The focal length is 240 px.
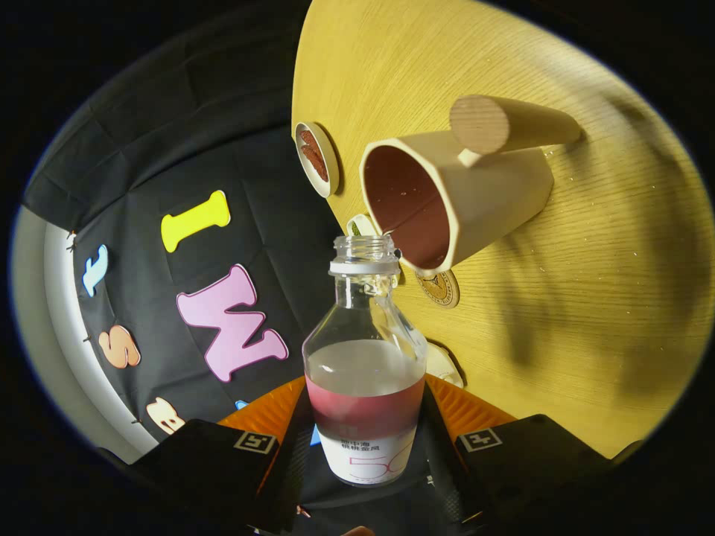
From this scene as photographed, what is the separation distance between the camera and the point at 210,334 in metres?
0.625

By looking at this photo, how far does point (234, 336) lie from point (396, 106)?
737 millimetres

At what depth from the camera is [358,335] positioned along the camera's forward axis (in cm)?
9.9

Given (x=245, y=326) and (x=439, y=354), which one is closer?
(x=439, y=354)

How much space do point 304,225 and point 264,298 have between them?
11.00 inches

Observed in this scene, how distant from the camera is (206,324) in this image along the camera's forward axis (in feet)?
2.063

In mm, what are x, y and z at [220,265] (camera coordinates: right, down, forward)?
(-421, -13, 670)

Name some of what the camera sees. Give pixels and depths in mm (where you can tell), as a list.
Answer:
- cream cup (475, 190)
- small round gold emblem (439, 289): 362 mm
- wooden table (594, 313)
- clear bottle (365, 357)
- fat wooden peg handle (509, 123)

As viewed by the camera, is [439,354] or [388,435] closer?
[388,435]

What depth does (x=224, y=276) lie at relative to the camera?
66.5 cm

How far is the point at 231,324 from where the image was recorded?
0.641 meters

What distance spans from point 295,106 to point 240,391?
960 millimetres

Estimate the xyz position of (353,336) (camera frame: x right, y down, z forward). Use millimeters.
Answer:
(-2, 33, 99)

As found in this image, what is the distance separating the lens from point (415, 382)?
96 millimetres

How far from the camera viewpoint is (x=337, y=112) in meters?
0.370

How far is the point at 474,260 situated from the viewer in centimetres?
27.4

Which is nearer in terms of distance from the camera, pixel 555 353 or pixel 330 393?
pixel 330 393

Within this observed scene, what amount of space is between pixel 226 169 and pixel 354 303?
0.903m
